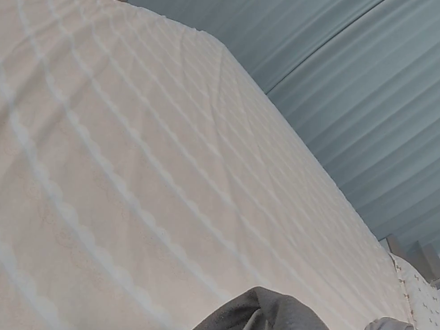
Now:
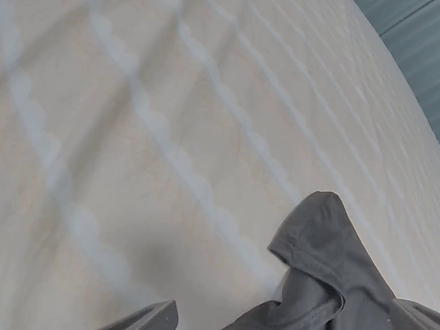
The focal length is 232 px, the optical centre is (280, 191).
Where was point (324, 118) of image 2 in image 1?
[154, 179]
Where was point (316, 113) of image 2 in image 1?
[143, 176]
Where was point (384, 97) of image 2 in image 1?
[252, 148]
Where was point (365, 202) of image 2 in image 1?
[204, 255]
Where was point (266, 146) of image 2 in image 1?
[74, 214]
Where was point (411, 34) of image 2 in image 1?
[297, 86]
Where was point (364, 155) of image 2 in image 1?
[208, 209]
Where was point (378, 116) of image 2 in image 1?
[237, 168]
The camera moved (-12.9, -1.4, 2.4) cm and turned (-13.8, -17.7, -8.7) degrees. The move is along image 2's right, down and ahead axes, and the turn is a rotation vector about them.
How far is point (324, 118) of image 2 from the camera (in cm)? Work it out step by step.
Match in image 1: (154, 179)
Lens distortion: too large to triangulate
Depth by eye ≈ 30.2 cm
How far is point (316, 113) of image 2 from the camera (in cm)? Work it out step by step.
Match in image 1: (143, 176)
Lens distortion: too large to triangulate
Depth by eye ≈ 29.1 cm
